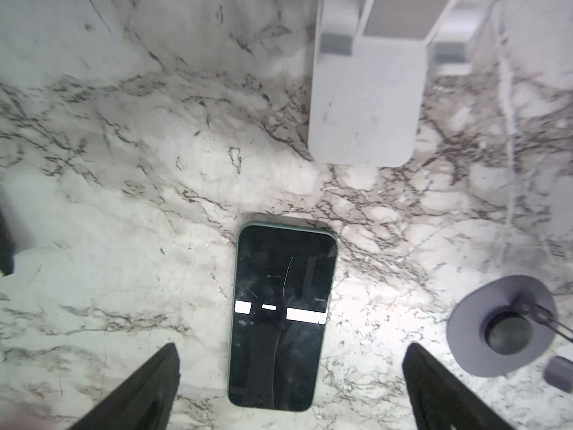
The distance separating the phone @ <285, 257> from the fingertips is 75 mm.
